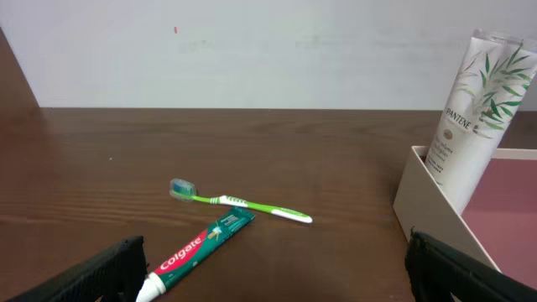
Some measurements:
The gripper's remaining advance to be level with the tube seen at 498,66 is six inches.
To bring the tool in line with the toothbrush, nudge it left.
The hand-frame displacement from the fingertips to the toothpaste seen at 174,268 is four inches to the left, five inches down and four inches forward.
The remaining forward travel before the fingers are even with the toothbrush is nine inches.
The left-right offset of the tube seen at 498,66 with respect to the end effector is seven inches to the right.
